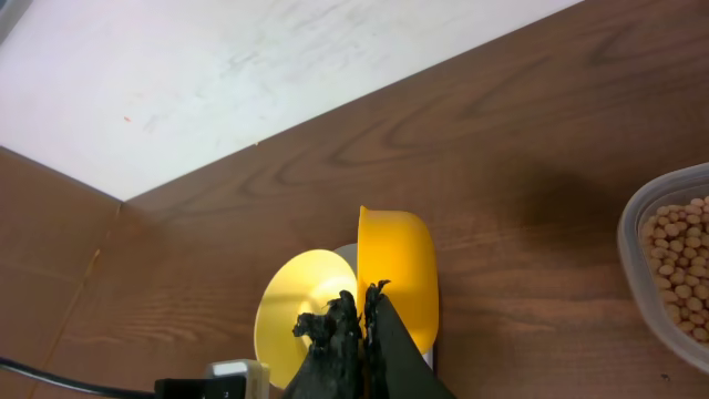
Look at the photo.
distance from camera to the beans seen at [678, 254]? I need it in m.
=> 0.205 meters
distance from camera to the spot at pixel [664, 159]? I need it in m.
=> 0.283 meters
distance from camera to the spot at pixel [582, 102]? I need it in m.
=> 0.345 meters
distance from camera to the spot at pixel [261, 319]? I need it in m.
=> 0.339 meters
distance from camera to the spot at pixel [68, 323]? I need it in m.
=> 0.787 meters
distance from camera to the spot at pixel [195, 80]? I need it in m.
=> 0.556 meters
